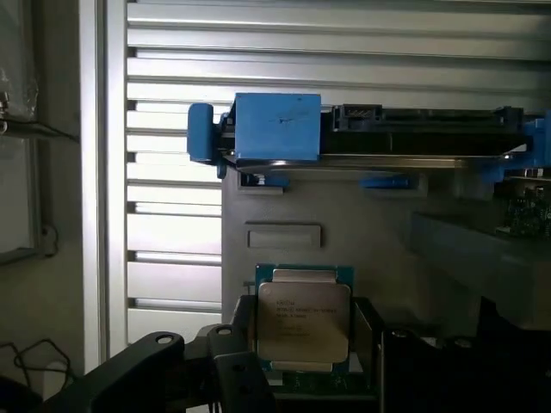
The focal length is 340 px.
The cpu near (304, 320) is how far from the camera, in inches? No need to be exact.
Approx. 6 inches.

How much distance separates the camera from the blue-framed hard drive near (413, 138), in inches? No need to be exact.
Approx. 4 inches.

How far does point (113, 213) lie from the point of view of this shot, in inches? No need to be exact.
Approx. 11 inches.

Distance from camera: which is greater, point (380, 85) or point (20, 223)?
Point (20, 223).

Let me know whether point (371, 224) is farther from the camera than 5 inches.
Yes.

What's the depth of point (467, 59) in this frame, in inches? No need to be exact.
Approx. 10 inches.

